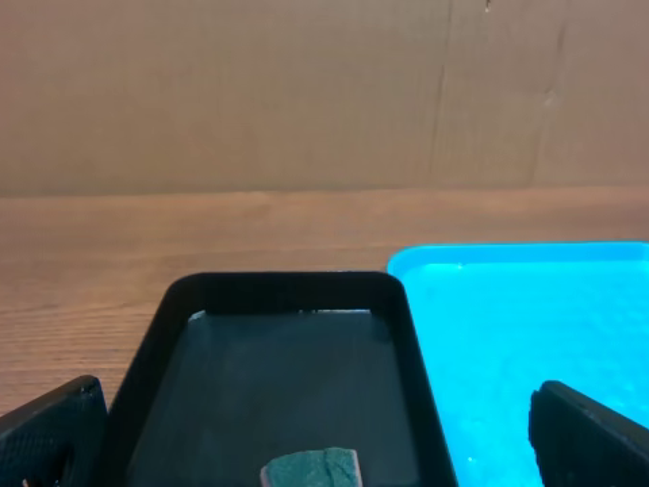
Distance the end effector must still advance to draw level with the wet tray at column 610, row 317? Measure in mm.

232 millimeters.

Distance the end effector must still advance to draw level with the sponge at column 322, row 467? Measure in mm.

83 millimeters.

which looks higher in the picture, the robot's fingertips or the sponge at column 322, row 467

The robot's fingertips.

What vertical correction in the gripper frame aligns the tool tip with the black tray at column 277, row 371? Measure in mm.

Down by 150 millimeters.

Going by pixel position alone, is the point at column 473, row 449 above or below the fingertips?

Below.

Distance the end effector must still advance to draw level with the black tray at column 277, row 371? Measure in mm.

174 millimeters.

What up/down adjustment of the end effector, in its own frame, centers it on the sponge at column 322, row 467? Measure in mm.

Down by 133 millimeters.

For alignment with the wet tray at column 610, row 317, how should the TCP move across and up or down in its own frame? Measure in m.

Right by 0.245 meters and down by 0.144 meters.

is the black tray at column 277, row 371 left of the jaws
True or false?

True.

